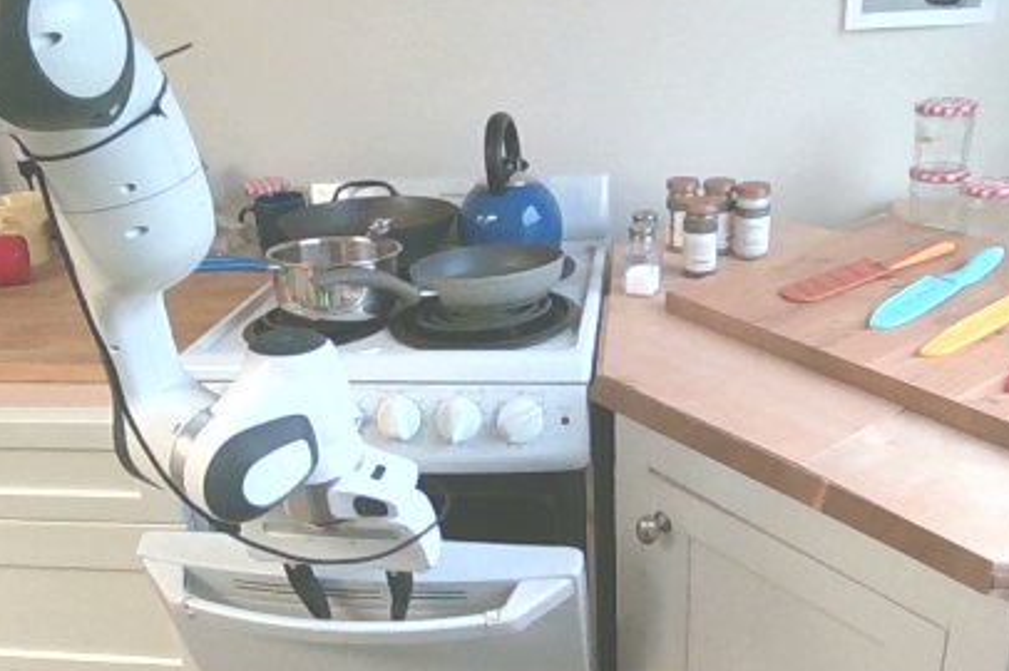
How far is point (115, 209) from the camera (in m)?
0.665
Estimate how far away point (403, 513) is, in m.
0.908
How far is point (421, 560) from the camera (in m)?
0.931
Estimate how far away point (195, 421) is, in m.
0.818
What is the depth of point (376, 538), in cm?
93.5
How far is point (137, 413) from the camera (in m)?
0.838
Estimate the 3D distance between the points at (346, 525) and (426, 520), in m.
0.077
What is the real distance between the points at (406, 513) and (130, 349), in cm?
28.7
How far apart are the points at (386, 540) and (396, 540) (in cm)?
1.0
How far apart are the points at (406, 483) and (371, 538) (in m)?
0.070
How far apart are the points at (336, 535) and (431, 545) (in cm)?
9.3
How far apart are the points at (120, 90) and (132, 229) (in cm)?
12.6
